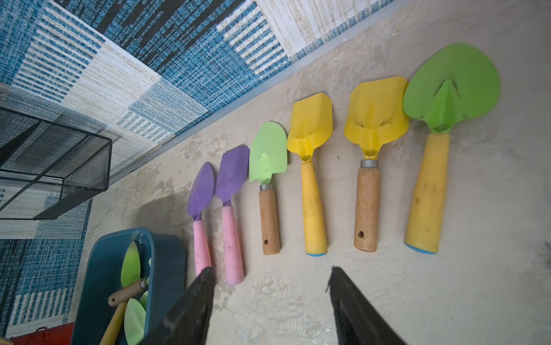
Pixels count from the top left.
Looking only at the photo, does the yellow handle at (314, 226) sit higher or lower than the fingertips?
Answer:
higher
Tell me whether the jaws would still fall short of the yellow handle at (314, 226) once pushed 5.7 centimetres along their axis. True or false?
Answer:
true
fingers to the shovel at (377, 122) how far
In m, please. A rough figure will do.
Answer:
0.19
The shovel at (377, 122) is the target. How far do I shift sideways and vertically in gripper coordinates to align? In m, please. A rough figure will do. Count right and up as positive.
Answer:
0.11, 0.04
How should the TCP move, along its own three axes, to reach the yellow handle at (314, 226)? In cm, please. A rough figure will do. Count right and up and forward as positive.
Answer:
5, -6, 11
